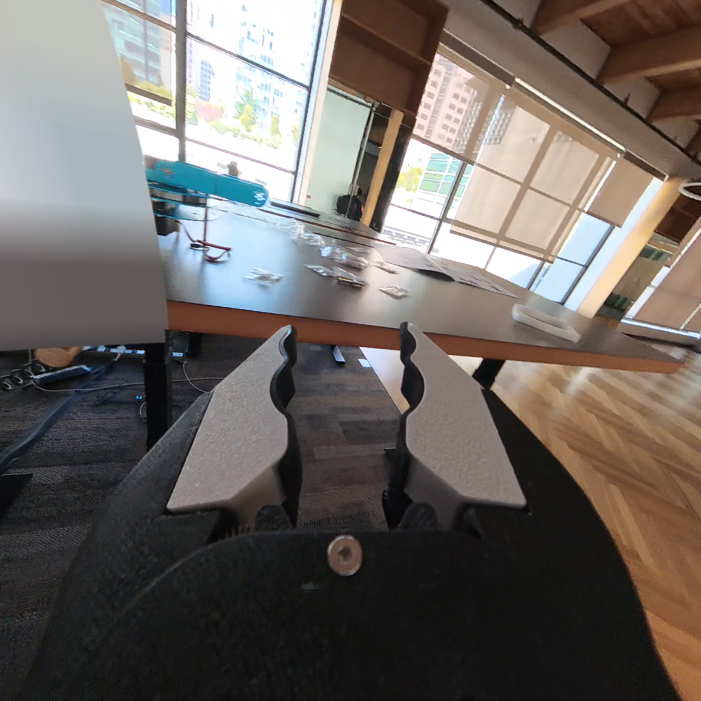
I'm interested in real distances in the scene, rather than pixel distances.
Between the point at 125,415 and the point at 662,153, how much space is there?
22.963 ft

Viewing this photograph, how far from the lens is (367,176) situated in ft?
10.232

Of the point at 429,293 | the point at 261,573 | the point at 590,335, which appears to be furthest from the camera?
the point at 590,335

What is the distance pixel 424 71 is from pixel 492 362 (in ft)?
10.844

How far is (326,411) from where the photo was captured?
5.933 ft

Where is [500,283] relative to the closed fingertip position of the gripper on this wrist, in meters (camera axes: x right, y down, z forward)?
(0.507, -0.213, 0.841)

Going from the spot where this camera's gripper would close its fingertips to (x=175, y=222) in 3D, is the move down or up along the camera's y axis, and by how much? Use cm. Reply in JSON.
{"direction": "up", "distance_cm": 15.3}

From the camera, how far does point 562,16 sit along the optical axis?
2.839 metres

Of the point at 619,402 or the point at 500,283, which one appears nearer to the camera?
the point at 500,283

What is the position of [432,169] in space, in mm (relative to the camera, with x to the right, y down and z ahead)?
(1084, -2397, 3888)

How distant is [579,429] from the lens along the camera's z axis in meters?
2.479

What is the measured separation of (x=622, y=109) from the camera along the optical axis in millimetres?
3661

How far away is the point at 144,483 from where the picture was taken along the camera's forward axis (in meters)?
0.066

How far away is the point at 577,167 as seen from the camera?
429.2 cm

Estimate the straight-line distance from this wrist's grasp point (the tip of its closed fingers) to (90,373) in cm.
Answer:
196.6

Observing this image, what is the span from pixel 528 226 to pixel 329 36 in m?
3.690

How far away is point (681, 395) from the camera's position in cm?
416.0

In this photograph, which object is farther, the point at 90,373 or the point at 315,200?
the point at 315,200

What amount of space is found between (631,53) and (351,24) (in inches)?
130.36

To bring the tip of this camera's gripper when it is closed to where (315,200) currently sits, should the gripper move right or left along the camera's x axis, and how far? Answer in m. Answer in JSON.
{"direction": "left", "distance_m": 0.362}

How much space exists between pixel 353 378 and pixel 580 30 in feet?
15.402

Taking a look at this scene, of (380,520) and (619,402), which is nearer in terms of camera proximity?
(380,520)

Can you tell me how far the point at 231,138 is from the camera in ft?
10.304

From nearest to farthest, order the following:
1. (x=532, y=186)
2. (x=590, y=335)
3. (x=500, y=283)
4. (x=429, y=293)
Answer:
(x=429, y=293)
(x=590, y=335)
(x=500, y=283)
(x=532, y=186)

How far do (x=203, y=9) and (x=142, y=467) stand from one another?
4.127m

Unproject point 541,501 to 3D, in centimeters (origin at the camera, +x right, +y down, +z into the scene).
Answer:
(4.0, 3.2, 6.2)

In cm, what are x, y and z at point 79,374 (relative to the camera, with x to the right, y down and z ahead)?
(-138.5, 12.0, 150.4)
